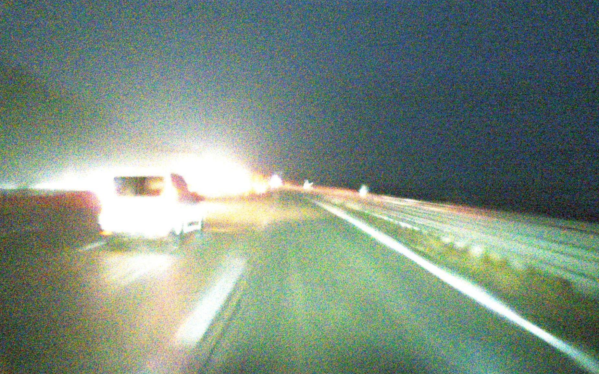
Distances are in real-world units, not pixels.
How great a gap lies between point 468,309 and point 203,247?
7238mm

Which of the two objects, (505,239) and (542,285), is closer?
(542,285)

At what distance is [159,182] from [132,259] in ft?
5.19

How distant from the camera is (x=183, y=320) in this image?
5884mm

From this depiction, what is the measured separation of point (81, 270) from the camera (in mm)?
9201

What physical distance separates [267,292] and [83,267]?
4.77 meters

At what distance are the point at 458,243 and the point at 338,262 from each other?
3.41m

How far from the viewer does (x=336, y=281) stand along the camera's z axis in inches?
320

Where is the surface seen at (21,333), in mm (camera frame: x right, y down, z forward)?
(-2837, 1428, 5407)

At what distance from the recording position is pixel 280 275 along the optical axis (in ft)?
28.3

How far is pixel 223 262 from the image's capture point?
10.4 metres

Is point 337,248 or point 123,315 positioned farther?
point 337,248

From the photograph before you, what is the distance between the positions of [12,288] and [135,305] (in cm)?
232

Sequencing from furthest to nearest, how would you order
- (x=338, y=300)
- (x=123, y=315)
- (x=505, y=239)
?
(x=505, y=239), (x=338, y=300), (x=123, y=315)

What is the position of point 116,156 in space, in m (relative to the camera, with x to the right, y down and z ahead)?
(-3.71, -0.59, 10.67)

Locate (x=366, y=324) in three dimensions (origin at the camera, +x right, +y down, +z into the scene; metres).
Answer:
(0.75, 1.47, 5.88)

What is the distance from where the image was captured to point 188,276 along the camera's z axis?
28.2 feet

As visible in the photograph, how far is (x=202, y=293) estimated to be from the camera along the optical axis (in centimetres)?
740

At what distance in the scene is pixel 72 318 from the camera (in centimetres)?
594

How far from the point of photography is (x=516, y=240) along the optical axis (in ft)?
28.0

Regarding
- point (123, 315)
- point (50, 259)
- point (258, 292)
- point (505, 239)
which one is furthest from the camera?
point (50, 259)

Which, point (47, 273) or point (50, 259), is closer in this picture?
point (47, 273)

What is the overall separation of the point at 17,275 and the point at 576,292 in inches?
343
